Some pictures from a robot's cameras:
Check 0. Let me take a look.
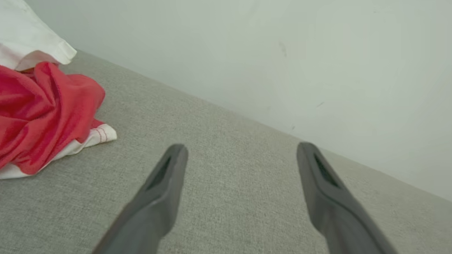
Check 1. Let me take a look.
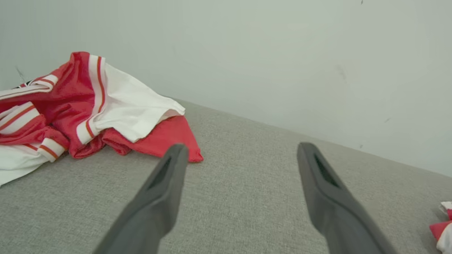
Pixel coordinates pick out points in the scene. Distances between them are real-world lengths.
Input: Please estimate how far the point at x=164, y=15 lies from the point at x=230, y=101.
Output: 26.9 centimetres
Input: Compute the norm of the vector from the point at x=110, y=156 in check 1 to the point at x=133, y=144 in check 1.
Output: 3.1 centimetres
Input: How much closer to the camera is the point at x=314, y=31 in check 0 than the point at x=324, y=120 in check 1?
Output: 11.5 centimetres
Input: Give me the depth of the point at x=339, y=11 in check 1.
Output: 59.5 centimetres
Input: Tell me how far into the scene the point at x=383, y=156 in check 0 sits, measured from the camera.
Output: 78.1 centimetres
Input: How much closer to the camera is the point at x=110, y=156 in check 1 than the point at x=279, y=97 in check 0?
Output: 38.9 centimetres
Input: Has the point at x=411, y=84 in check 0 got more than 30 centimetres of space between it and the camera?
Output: yes
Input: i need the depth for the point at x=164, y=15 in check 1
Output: 66.0 centimetres
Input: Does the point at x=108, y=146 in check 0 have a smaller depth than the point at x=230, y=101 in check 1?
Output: yes
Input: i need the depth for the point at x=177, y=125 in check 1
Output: 34.4 centimetres
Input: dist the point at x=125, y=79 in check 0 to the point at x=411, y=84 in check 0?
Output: 65.8 centimetres
